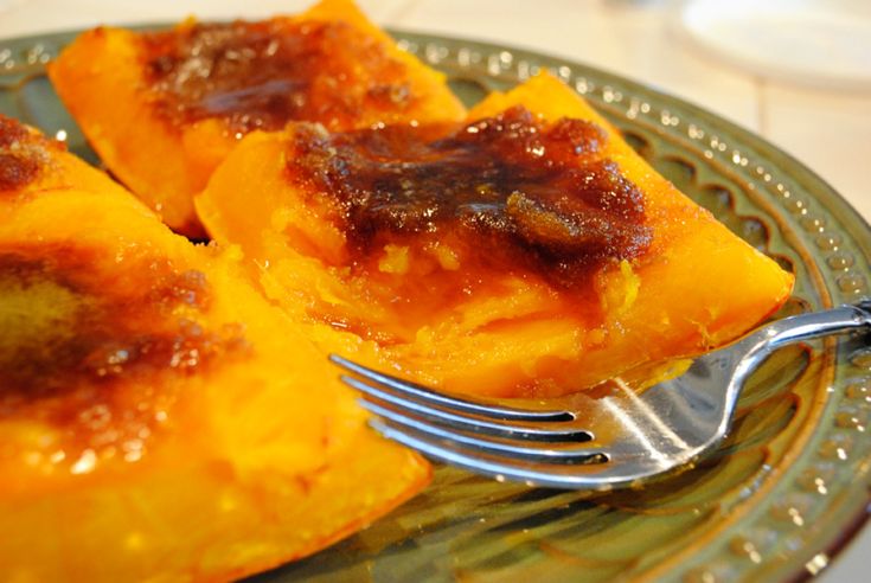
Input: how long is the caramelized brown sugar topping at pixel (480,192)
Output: 6.8 cm
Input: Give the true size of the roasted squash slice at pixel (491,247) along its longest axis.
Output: 11.1 cm
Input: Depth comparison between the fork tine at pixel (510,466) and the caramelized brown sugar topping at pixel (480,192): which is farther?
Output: the caramelized brown sugar topping
